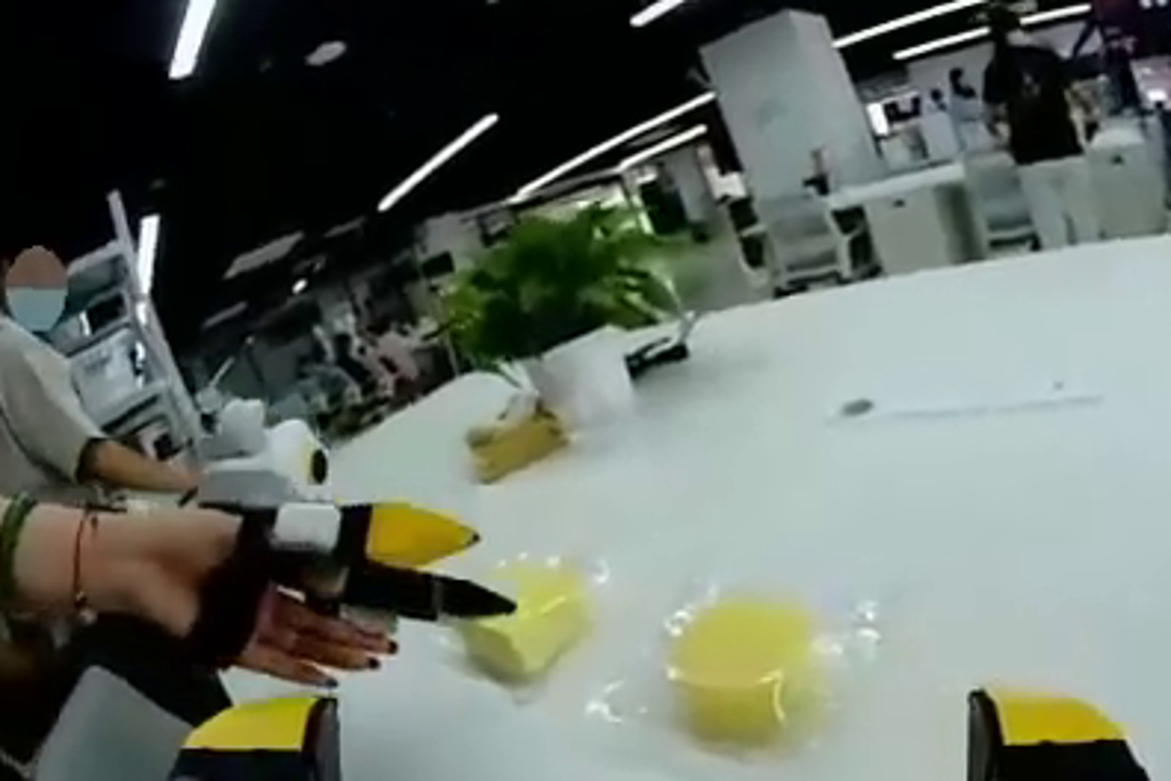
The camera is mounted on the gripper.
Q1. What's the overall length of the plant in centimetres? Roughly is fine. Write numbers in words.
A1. Thirty-four centimetres

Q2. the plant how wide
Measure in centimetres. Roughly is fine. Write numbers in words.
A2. Eighteen centimetres

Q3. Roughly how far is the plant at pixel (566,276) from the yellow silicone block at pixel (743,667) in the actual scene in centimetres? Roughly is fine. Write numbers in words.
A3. Sixty-eight centimetres

